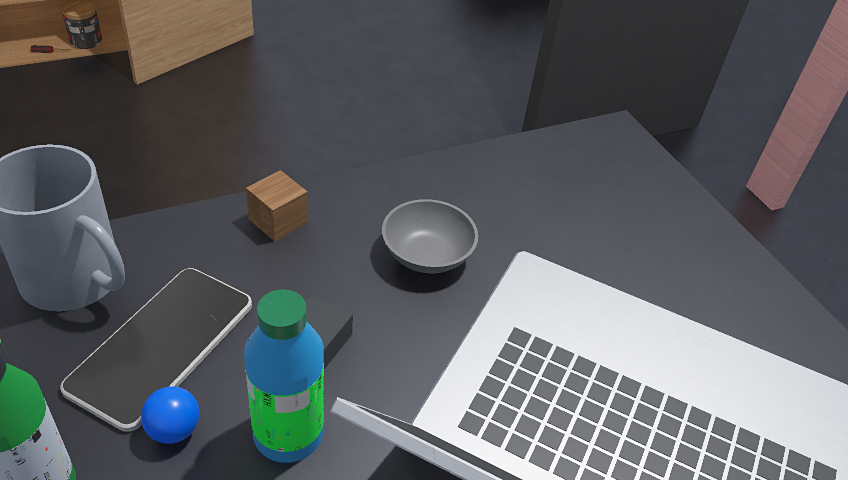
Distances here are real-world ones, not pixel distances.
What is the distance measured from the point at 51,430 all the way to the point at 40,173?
24.0 cm

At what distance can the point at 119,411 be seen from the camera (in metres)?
0.583

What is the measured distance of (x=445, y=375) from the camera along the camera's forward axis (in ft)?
2.060

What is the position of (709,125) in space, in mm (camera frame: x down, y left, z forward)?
(-310, -773, 2164)

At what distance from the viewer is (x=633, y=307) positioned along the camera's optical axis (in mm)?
697

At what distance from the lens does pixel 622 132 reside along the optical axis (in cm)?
90.2

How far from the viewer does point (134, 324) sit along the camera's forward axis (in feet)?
2.102

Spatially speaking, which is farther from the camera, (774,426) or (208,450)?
(774,426)

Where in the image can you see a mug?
(59,235)

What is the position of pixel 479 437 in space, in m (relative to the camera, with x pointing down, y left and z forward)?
(0.146, -0.041, 0.591)

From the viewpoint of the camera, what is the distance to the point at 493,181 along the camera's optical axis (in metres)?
0.821

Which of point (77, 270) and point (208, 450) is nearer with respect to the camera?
point (208, 450)

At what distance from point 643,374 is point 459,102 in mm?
1566

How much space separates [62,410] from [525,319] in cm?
36.7

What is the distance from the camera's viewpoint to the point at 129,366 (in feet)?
2.007

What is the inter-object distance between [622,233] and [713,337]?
14.5 cm

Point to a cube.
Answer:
[277, 205]

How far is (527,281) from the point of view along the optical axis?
0.708 meters

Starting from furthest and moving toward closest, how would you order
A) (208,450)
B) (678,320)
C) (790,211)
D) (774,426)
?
(790,211)
(678,320)
(774,426)
(208,450)
